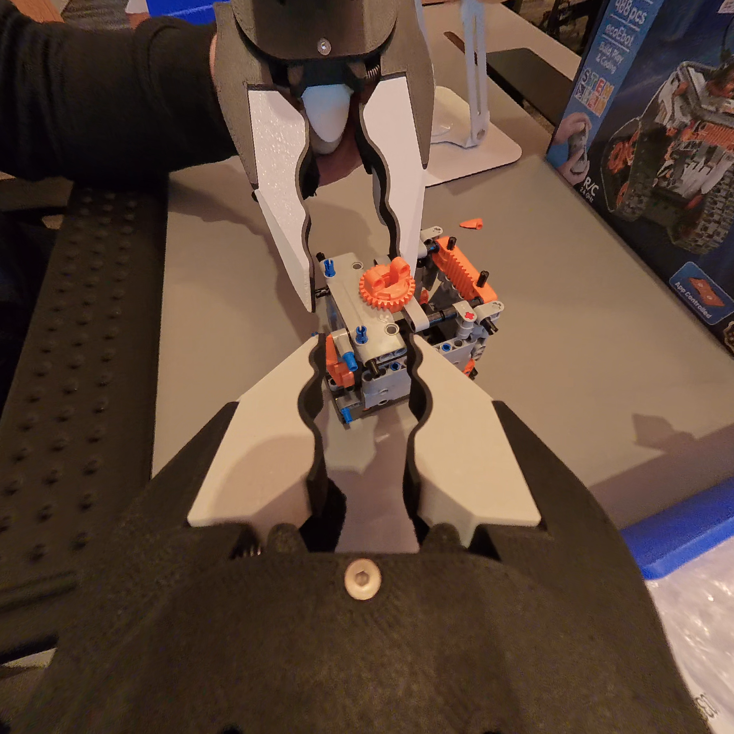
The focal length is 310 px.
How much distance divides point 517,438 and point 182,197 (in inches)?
17.55

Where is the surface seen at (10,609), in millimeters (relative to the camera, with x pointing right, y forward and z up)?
(-193, 166, -131)

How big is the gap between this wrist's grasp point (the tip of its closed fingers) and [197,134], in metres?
0.266

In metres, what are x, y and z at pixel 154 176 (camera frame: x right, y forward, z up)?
(-0.236, 0.343, 0.212)

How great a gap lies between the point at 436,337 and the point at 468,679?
0.154m

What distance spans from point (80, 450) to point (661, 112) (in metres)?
0.509

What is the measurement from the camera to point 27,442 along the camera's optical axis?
209 millimetres

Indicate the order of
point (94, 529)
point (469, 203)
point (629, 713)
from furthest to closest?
1. point (469, 203)
2. point (94, 529)
3. point (629, 713)

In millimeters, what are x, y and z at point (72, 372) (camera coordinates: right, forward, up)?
(-224, 234, -4)

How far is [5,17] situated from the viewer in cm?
24.1

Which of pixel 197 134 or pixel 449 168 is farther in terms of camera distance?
pixel 449 168

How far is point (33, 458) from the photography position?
204 mm

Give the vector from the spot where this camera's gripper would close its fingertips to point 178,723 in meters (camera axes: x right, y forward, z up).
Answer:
(-0.023, -0.116, -0.057)

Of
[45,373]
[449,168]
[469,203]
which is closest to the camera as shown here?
[45,373]

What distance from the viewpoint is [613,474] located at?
209mm

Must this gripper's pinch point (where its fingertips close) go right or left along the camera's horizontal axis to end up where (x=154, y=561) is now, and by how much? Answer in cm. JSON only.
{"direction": "left", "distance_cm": 3.8}

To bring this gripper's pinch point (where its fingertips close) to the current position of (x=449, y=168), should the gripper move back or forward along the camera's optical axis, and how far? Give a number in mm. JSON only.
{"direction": "forward", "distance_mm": 225}

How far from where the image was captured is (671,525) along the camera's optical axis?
5.62 inches

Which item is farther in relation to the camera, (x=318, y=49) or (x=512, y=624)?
(x=318, y=49)

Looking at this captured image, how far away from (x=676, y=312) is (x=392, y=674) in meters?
0.365

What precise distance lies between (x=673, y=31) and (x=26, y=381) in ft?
1.818

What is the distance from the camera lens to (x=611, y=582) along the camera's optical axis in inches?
2.09

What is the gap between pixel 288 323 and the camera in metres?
0.277

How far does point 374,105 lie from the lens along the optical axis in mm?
148

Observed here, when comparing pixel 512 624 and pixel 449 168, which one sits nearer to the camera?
pixel 512 624

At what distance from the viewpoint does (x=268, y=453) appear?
0.075m

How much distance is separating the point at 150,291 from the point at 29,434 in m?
0.140
